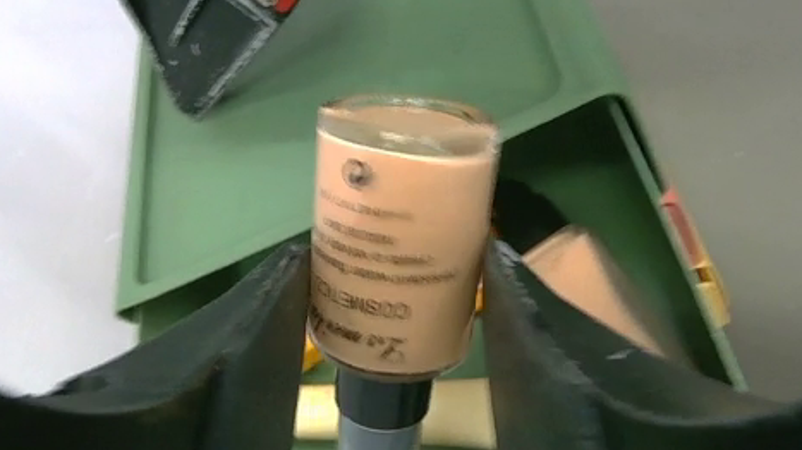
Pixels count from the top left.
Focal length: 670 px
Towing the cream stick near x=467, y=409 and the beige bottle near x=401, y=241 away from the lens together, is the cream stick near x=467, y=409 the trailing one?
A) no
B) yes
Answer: A)
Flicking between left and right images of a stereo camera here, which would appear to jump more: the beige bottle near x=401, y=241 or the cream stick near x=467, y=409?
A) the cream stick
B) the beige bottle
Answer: B)
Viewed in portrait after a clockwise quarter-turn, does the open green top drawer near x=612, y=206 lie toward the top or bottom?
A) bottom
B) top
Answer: A)
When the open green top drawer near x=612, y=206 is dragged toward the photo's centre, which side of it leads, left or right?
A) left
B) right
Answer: A)
